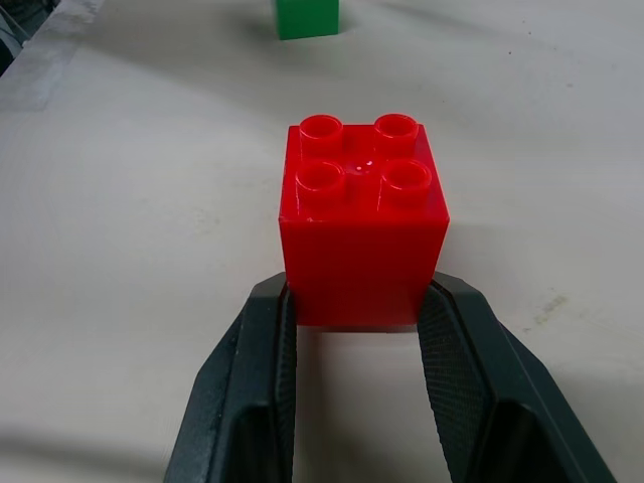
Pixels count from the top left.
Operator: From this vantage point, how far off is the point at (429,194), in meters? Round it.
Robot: 0.08
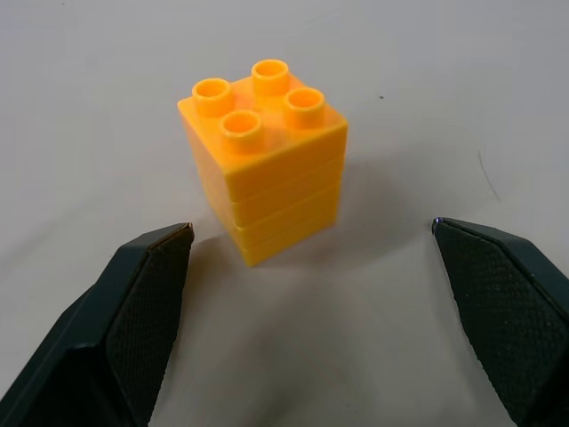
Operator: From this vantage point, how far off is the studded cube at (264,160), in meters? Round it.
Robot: 0.08
